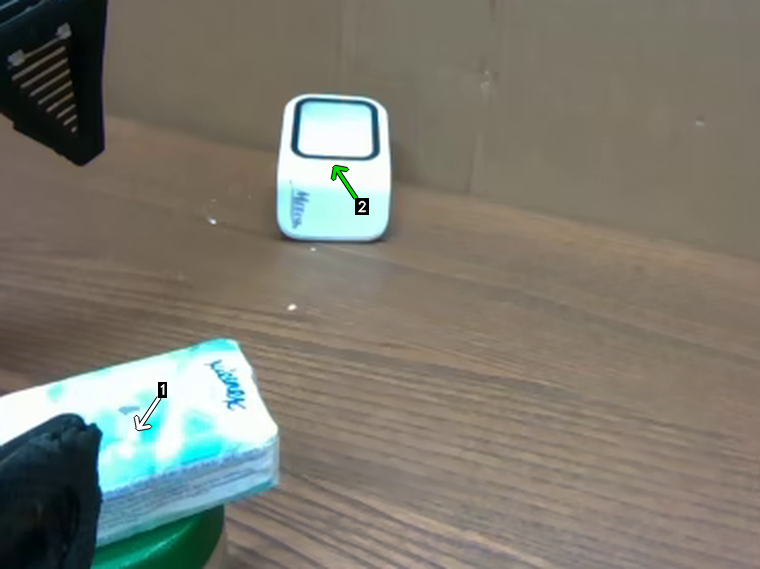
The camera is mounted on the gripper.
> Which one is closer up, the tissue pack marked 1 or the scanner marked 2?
The tissue pack
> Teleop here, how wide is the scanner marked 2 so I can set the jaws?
0.088 m
